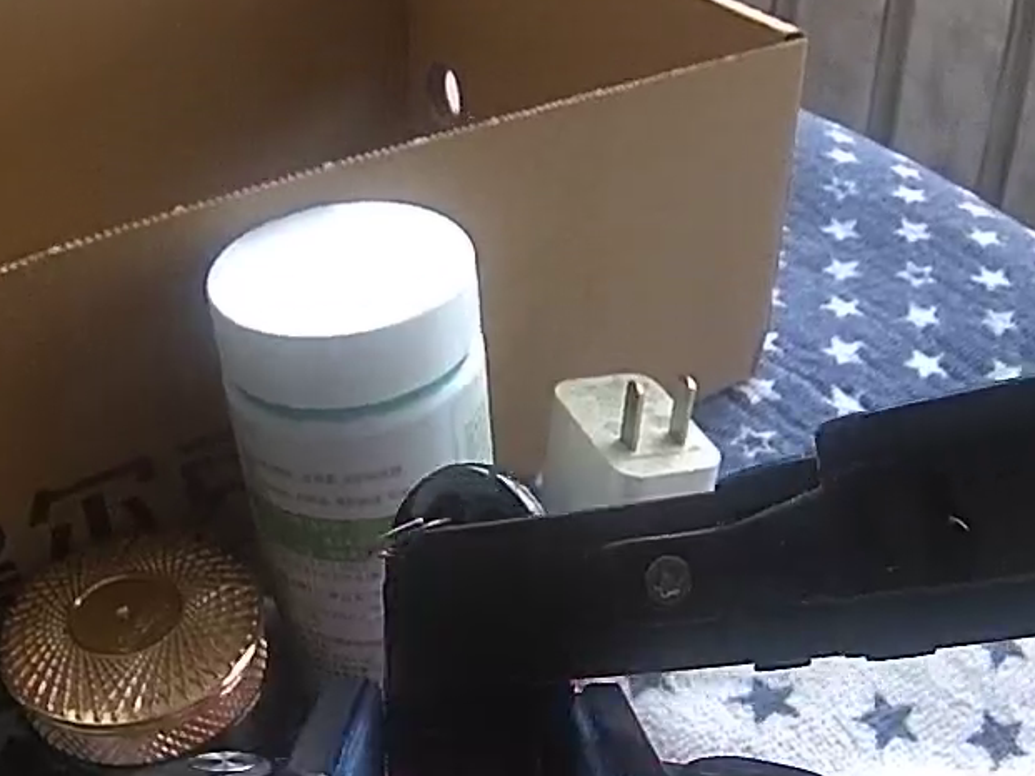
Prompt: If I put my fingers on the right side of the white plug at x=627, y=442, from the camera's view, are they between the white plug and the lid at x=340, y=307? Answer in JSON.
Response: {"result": "no"}

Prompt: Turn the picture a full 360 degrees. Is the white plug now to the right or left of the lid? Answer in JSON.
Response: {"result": "right"}

